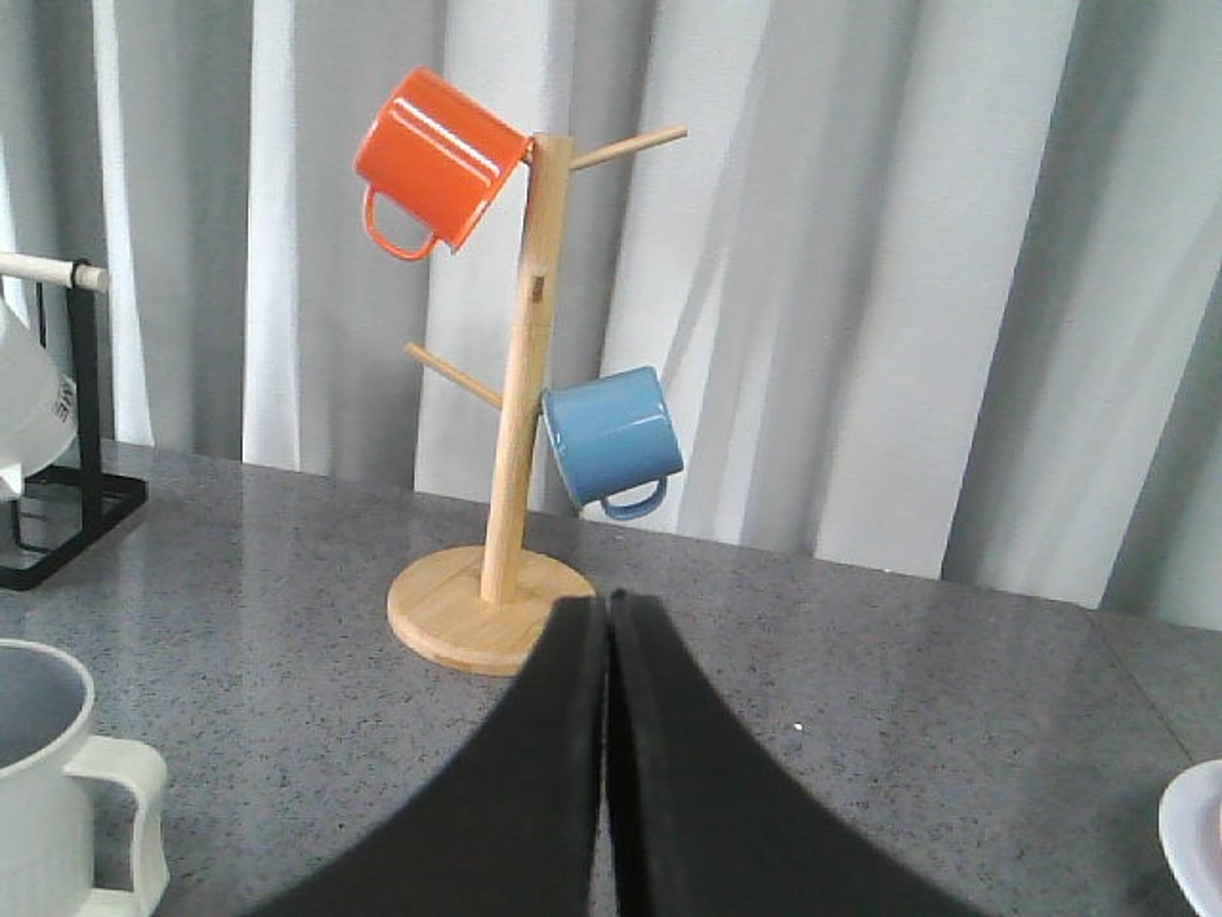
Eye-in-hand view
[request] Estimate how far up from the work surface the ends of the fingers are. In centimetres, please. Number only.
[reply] 25.3
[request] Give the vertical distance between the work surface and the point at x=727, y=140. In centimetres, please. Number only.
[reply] 28.9
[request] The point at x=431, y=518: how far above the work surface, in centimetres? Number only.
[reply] 0.0
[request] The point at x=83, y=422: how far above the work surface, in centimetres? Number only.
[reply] 7.6
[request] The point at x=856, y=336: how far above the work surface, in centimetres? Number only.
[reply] 16.9
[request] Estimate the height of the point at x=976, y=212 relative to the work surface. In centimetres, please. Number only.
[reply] 26.8
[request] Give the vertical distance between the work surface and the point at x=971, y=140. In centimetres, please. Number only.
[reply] 31.0
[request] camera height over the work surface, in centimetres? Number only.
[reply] 32.5
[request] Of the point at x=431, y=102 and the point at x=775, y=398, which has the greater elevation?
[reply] point at x=431, y=102
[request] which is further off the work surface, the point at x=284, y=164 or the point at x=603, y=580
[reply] point at x=284, y=164
